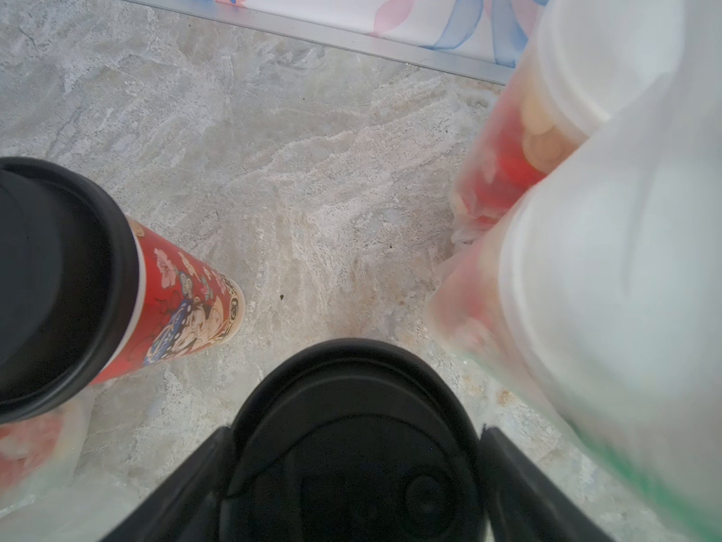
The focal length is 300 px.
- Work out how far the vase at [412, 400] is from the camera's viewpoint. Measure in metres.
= not visible
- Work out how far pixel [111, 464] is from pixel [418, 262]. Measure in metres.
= 0.307
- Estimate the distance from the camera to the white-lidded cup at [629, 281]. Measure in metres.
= 0.073
